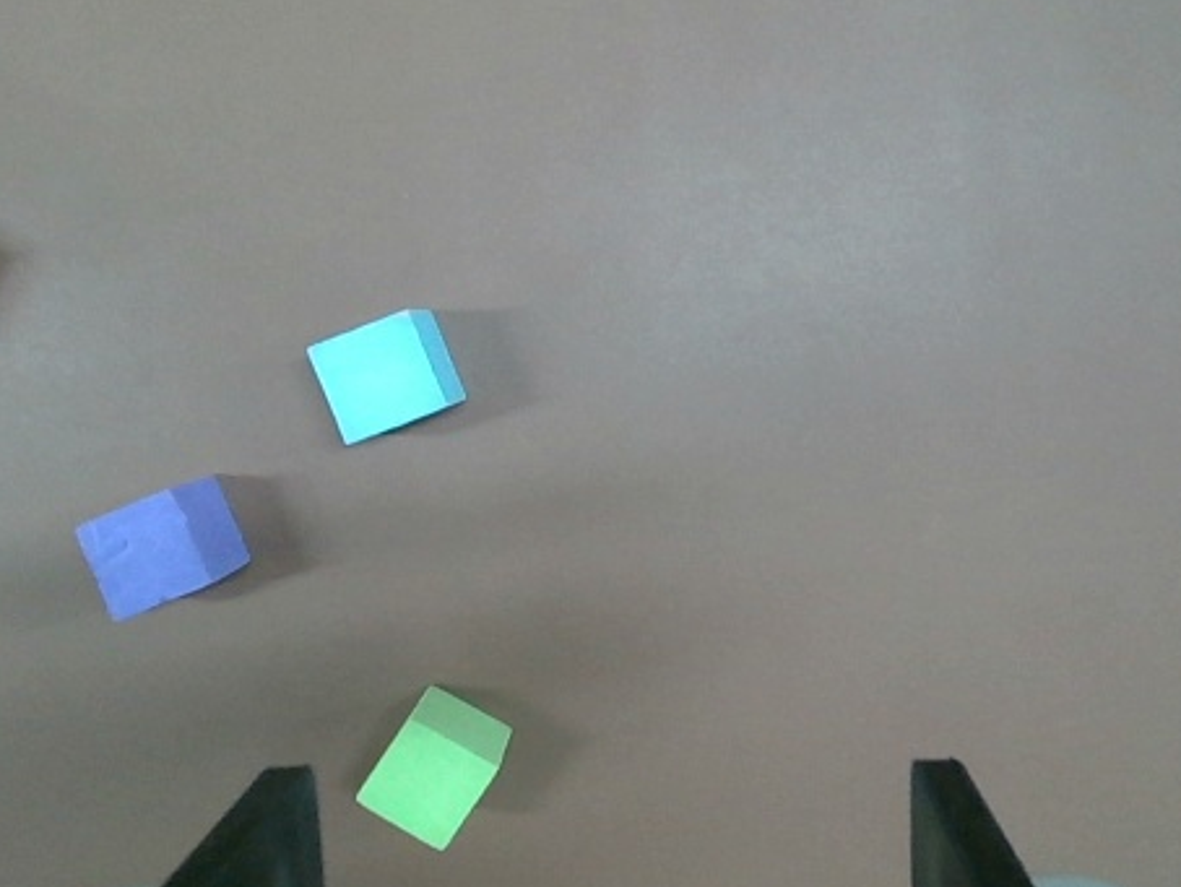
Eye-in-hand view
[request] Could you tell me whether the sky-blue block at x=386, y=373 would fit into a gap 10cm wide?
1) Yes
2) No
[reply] 1
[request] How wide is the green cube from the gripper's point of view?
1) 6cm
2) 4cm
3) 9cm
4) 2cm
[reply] 1
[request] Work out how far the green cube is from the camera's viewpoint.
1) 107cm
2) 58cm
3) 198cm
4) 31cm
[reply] 2
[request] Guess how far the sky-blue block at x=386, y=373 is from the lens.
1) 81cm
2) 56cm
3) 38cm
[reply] 2
